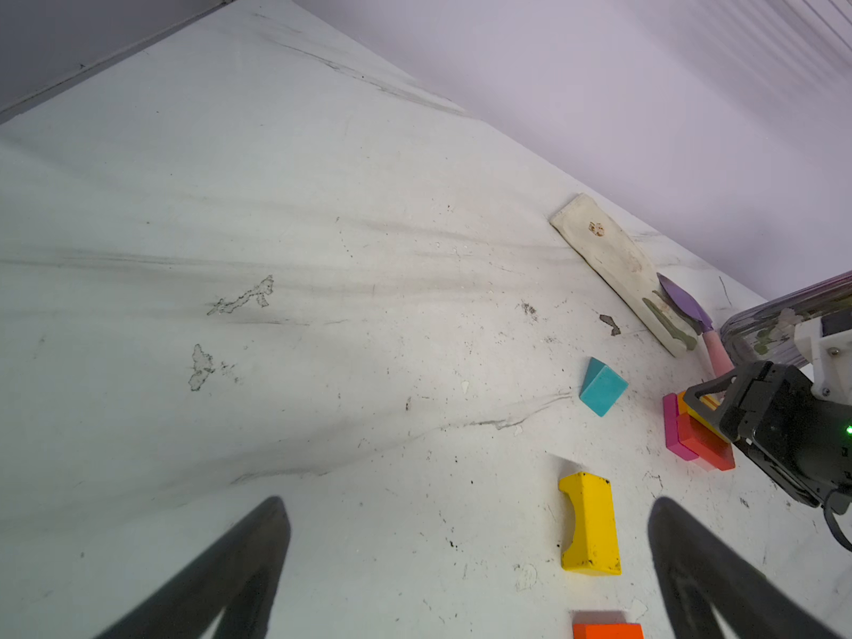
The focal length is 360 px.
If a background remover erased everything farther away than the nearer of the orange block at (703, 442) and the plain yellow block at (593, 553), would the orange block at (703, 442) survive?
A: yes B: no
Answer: B
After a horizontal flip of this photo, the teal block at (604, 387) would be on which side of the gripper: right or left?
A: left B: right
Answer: A
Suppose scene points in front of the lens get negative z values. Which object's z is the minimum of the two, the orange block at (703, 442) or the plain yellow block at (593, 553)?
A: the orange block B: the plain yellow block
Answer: A
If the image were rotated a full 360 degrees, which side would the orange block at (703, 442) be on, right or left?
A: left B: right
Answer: B
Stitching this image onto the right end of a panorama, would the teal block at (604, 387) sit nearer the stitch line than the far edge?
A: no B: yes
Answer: A
